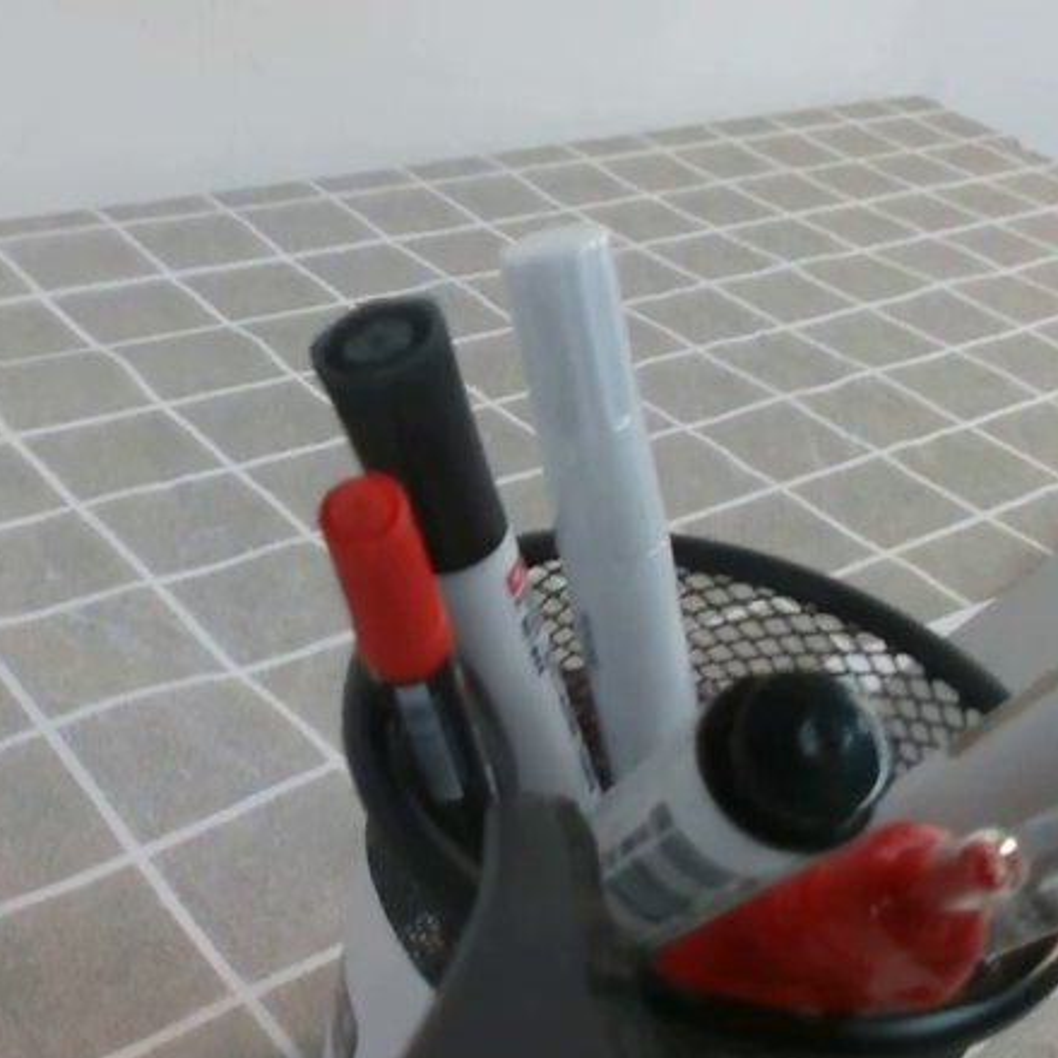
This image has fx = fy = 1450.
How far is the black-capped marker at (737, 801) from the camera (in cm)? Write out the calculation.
Real size ~ 1.4 cm
Edges: (695, 729), (781, 877)
Size in pixels = sqrt((781 - 695)**2 + (877 - 729)**2) = 171 px
Depth = focal length * real size / size in pixels = 1450 * 1.4 / 171 = 11.9 cm
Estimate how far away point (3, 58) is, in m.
0.498
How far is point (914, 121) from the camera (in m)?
0.770
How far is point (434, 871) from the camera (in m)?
0.155
